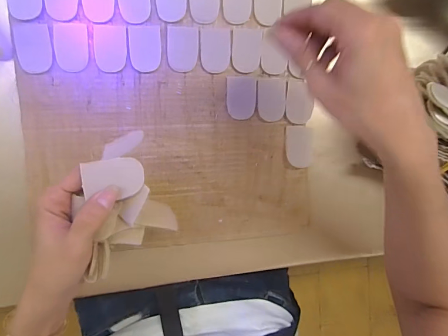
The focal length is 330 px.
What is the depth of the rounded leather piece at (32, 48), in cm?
32.7
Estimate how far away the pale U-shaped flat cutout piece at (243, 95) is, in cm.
36.2
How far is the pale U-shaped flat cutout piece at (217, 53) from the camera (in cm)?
35.5
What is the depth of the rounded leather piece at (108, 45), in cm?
34.1
